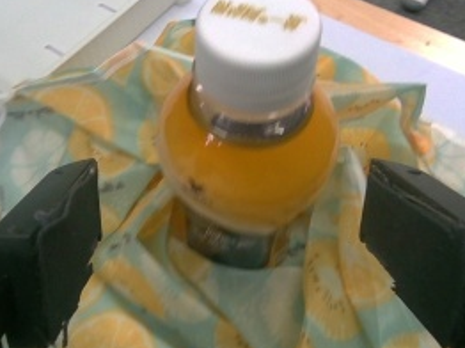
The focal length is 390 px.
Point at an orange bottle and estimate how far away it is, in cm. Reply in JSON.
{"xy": [247, 137], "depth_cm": 10.7}
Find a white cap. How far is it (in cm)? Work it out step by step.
Position in the image: (258, 22)
Edge pixels: (196, 46), (317, 52)
Span in the image = sqrt((317 - 196)**2 + (52 - 46)**2) = 121 px
Actual span ~ 2.8 cm
Depth = focal length * actual span / span in the image = 390 * 2.8 / 121 = 9.0 cm
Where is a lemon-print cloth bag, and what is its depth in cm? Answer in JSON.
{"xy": [178, 315], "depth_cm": 17.5}
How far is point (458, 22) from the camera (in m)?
1.22
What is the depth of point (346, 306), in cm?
17.3
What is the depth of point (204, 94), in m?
0.10
